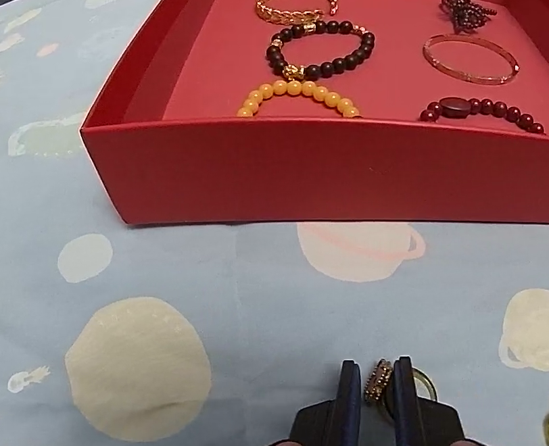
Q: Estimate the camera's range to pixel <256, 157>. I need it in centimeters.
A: 12.8
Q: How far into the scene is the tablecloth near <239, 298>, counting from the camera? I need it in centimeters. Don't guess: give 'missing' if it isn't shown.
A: 14.0
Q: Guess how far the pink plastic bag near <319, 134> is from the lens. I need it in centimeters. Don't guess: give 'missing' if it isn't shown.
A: missing
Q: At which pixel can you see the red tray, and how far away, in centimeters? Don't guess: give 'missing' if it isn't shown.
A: <374, 182>, 13.5 cm
